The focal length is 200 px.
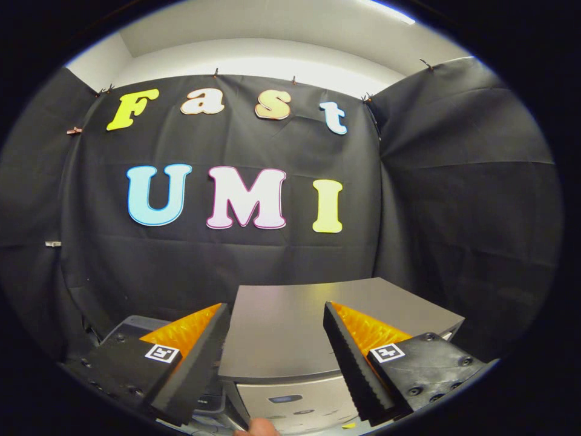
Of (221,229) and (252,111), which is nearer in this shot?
(221,229)

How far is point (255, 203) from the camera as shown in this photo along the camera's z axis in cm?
87.0

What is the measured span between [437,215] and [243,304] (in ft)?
2.888

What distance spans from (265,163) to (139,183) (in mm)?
603

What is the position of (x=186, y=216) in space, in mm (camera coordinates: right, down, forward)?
(-442, -11, 760)

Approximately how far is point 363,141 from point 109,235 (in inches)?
58.17

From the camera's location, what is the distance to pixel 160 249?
709mm

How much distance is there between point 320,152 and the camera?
1001 millimetres

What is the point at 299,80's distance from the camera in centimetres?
99.2

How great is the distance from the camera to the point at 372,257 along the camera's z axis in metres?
1.021

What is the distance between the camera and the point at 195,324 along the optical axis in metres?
0.100

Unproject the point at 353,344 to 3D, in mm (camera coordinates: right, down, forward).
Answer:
(36, 78, 83)

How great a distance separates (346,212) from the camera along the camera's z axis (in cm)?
101.1

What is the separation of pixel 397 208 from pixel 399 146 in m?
0.392

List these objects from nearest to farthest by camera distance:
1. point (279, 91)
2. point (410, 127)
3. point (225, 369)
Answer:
point (225, 369)
point (410, 127)
point (279, 91)

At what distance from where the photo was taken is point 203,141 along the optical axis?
80.3 cm

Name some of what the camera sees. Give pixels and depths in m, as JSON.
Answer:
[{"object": "washing machine", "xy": [304, 369], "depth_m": 0.159}, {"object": "lid", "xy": [279, 330], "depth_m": 0.249}]

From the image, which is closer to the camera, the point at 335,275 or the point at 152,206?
the point at 152,206
